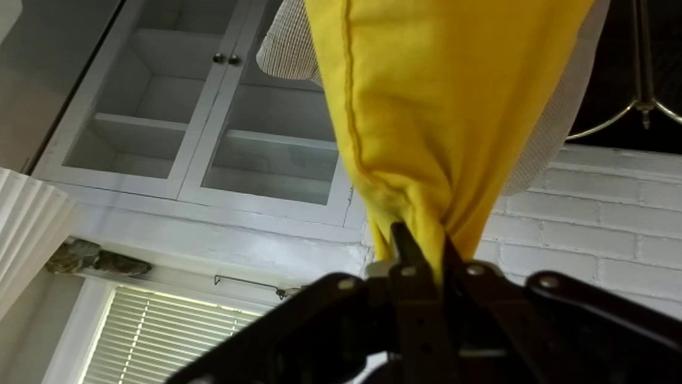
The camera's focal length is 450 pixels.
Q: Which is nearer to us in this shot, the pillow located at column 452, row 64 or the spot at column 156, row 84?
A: the pillow located at column 452, row 64
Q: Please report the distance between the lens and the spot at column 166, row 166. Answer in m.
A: 1.54 m
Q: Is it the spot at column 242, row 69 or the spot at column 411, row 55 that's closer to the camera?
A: the spot at column 411, row 55
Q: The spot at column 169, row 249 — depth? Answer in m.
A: 1.22 m
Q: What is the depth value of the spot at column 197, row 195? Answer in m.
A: 1.28 m
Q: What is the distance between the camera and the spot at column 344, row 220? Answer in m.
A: 1.19 m
